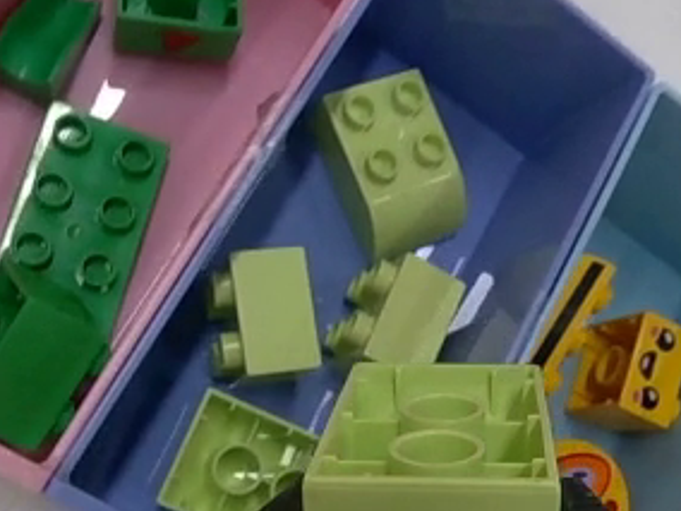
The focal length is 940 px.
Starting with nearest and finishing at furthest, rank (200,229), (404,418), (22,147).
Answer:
(404,418) < (200,229) < (22,147)

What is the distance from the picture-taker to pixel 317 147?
0.288m

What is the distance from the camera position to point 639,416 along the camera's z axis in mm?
266

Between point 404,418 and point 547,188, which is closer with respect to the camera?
point 404,418

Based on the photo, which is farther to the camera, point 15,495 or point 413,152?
point 413,152

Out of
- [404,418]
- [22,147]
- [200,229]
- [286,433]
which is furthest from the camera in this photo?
[22,147]

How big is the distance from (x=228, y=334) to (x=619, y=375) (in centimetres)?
11.7

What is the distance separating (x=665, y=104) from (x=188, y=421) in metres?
0.154

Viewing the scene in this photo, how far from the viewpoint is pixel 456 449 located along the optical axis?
0.416 ft

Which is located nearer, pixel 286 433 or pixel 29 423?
pixel 29 423

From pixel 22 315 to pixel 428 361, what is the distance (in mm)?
100

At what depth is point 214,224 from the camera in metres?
0.204

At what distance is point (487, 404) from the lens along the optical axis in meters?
0.147

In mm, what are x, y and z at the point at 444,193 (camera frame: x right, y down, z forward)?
(31, -18, 278)

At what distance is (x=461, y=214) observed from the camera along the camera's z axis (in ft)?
0.931

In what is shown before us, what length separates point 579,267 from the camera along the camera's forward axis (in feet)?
0.887

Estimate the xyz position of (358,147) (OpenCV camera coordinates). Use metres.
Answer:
(0.006, -0.030, 0.272)

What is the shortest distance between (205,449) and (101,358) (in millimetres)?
38

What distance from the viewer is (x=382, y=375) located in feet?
0.502

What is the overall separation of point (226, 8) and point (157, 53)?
23 mm

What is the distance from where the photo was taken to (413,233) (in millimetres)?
278

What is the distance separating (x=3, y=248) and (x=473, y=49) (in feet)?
0.452

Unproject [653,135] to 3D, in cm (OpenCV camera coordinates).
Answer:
(8.9, -3.4, 26.4)
